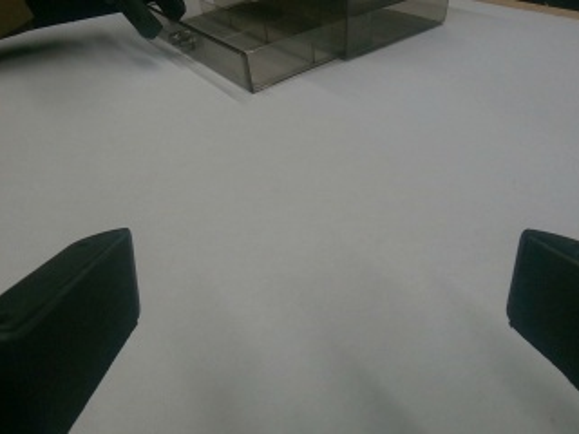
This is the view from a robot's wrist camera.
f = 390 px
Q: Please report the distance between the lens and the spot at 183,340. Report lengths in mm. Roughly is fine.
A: Approx. 144 mm
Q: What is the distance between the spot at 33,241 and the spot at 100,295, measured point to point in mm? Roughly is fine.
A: Approx. 148 mm
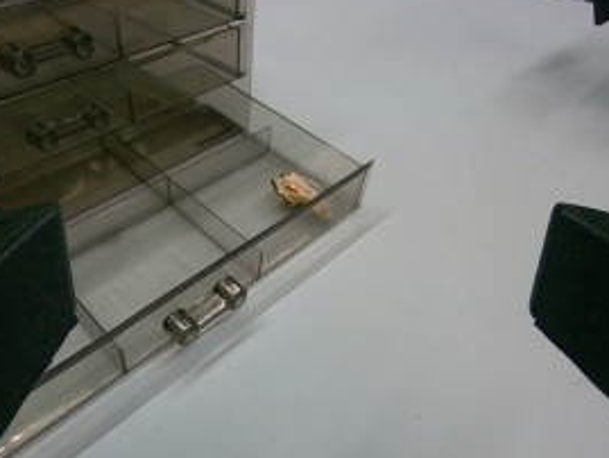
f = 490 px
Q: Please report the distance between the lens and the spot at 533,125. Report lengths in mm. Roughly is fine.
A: Approx. 362 mm
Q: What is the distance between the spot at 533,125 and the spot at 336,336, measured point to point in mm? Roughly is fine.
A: Approx. 244 mm
